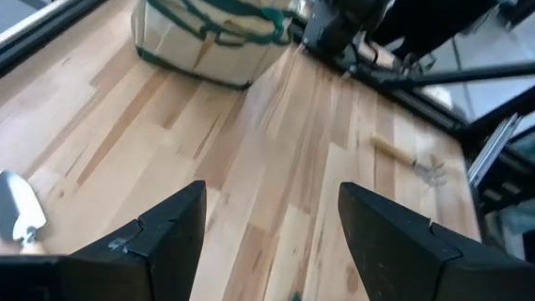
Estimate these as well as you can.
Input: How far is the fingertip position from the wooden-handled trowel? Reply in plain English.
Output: Distance is 274 mm.
